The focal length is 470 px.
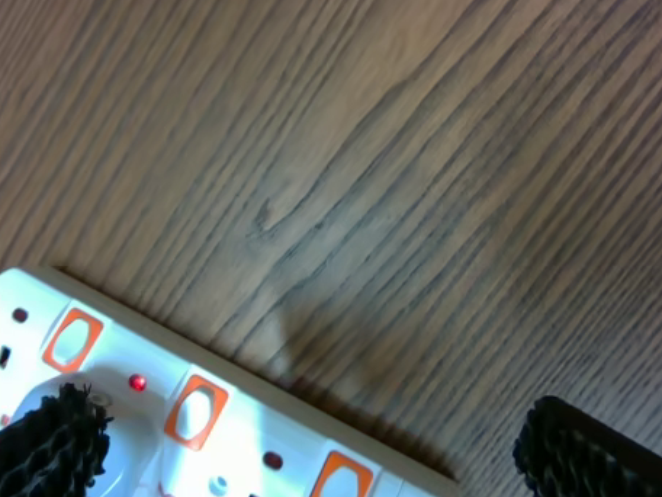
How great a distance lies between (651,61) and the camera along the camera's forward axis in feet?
0.504

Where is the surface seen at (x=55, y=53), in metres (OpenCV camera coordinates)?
(-0.120, -0.085, 0.201)

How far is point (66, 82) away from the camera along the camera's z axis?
19.9 centimetres

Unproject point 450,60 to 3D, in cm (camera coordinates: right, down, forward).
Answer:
(4.2, -6.7, 16.7)

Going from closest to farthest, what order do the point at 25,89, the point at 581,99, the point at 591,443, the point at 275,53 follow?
the point at 591,443
the point at 581,99
the point at 275,53
the point at 25,89

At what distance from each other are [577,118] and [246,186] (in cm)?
11.9

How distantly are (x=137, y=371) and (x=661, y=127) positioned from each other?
19.4cm

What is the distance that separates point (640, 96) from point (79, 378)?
20.8cm

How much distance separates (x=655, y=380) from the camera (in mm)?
153

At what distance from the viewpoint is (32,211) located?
7.97 inches

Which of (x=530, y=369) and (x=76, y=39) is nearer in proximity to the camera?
(x=530, y=369)

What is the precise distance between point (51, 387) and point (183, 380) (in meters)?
0.040

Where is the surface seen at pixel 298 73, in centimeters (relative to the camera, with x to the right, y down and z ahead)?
(-1.2, -6.6, 17.8)

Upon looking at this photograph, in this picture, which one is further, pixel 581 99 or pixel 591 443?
pixel 581 99

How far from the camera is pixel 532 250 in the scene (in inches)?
6.33

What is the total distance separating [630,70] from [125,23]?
0.629 feet

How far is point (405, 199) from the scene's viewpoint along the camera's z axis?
0.556 ft

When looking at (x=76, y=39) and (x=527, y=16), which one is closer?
(x=527, y=16)

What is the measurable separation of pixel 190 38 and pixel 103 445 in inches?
6.15

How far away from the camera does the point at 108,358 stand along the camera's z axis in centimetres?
16.7

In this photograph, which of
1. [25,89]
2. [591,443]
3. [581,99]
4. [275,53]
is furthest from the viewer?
[25,89]

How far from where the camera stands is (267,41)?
0.593 feet

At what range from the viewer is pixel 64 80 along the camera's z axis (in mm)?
200
